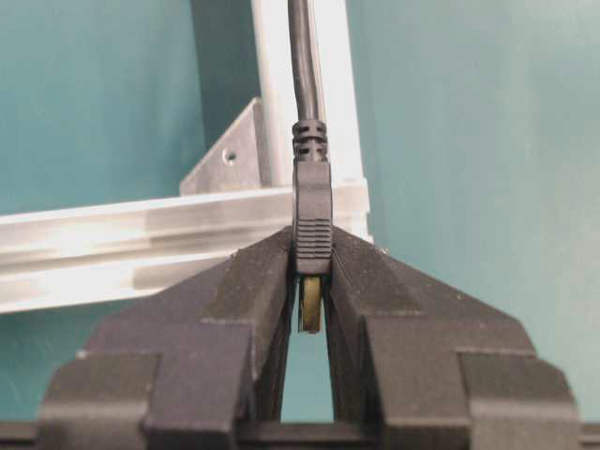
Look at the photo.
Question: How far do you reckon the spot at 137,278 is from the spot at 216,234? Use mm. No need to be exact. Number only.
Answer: 28

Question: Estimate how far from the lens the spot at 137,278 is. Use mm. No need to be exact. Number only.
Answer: 186

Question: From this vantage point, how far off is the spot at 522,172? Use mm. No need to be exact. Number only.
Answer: 217

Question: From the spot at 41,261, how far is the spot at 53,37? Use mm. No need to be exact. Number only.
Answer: 79

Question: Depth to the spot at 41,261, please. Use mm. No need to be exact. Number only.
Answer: 185

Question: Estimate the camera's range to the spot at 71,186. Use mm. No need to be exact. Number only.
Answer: 210

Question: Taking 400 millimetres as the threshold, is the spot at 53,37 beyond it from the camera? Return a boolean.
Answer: false

